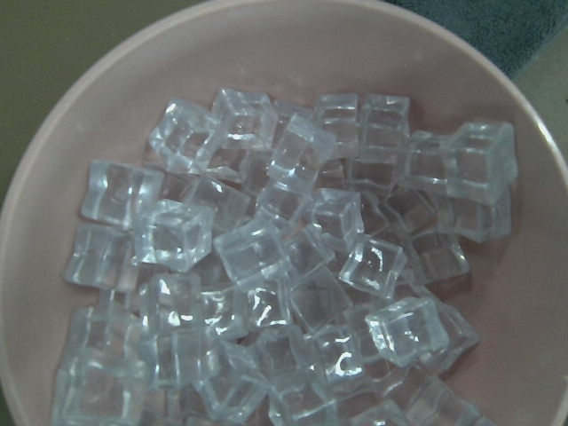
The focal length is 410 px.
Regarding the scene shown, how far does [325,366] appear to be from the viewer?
180mm

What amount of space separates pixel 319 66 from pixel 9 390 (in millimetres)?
161

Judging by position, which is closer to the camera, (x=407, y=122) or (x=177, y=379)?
(x=177, y=379)

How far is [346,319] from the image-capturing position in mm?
187

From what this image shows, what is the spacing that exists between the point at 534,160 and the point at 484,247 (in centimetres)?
4.8

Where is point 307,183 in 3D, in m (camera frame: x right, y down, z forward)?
(0.010, -0.013, 0.191)

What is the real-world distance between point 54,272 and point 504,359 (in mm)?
182

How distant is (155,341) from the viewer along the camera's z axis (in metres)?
0.159

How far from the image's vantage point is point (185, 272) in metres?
0.172

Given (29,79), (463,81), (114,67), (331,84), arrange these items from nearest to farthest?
(114,67) < (463,81) < (331,84) < (29,79)

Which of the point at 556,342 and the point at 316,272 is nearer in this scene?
the point at 556,342

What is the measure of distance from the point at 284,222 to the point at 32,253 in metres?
0.100

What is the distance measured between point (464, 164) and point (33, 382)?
6.82 inches

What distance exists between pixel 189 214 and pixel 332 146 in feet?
0.236

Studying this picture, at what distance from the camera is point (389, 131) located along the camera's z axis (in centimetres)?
18.6

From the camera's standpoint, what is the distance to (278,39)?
15.9 centimetres

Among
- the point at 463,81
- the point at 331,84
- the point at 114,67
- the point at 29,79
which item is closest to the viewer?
the point at 114,67

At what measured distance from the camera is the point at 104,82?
13.5 cm

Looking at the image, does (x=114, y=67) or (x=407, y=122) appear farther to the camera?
(x=407, y=122)

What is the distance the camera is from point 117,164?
6.34 inches

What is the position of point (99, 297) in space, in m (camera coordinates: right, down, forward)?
(-0.073, 0.034, 0.162)

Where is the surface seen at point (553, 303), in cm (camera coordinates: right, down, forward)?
(10.1, 3.5, 15.5)

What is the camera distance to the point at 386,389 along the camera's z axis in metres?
0.182
